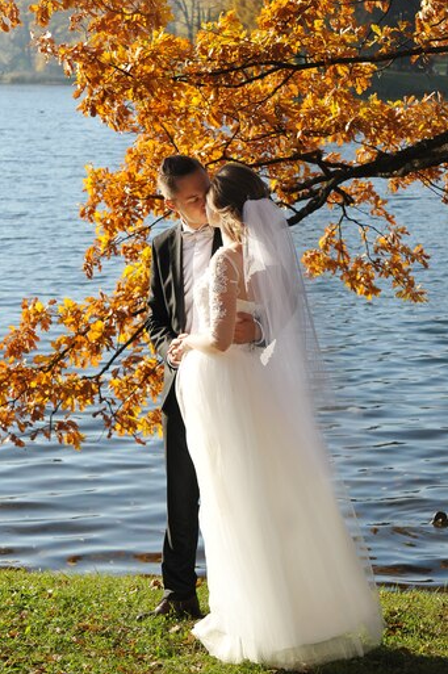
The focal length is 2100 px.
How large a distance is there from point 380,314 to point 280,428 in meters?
33.5

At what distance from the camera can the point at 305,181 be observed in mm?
15844

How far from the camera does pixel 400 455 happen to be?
88.2 feet

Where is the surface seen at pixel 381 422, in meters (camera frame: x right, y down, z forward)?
(2.23, 1.21, 29.67)

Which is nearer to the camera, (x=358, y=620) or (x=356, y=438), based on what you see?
(x=358, y=620)

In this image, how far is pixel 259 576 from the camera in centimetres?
1096

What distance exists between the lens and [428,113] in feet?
58.2

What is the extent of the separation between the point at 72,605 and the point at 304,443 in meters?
2.95

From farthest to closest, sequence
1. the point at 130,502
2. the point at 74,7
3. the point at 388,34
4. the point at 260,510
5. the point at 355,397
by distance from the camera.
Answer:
the point at 355,397, the point at 130,502, the point at 388,34, the point at 74,7, the point at 260,510

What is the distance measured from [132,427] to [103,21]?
142 inches

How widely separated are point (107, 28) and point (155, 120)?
1.29 meters

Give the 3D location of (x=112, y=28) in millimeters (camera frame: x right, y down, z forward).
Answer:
(-761, -2103, 14288)

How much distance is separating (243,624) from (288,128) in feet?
19.9

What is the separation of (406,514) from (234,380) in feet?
38.9

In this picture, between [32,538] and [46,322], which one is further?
[32,538]

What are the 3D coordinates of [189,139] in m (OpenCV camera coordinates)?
(-0.26, -1.49, 15.88)

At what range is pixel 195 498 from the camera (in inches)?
485

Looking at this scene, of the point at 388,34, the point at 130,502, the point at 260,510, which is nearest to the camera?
the point at 260,510

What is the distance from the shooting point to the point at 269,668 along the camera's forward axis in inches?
429

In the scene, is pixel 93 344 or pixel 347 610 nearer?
pixel 347 610

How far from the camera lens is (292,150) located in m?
16.1

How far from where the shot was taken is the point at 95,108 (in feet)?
47.6

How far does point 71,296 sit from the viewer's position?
46561 millimetres
